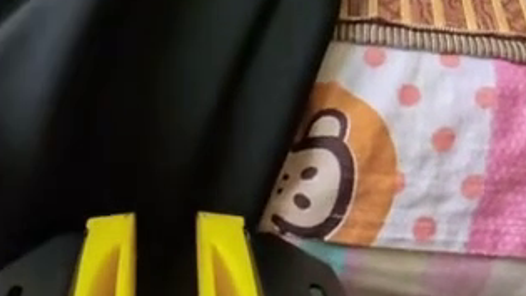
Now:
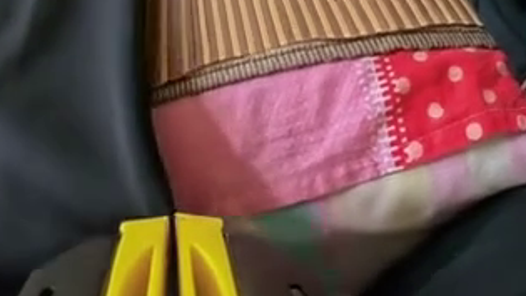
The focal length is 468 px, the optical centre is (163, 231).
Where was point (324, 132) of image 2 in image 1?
out of view
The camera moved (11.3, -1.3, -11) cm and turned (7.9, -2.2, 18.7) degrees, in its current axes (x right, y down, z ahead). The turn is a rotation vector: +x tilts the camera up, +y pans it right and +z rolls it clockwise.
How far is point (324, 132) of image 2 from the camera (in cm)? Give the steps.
Same point in image 1: out of view, so can't triangulate
Depth by eye: about 23.2 cm
